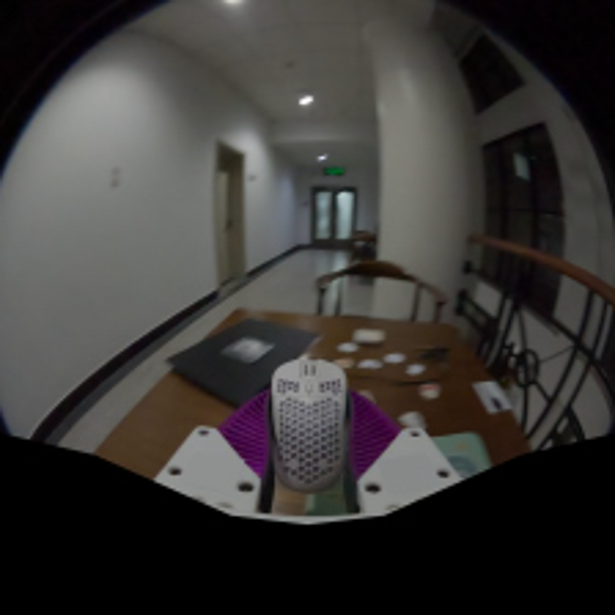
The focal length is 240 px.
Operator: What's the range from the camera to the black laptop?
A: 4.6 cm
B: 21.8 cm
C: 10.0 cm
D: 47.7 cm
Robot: D
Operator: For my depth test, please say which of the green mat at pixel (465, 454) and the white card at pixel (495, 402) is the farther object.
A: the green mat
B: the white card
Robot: B
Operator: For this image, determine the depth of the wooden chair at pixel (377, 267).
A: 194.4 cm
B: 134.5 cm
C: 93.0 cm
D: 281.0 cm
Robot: B
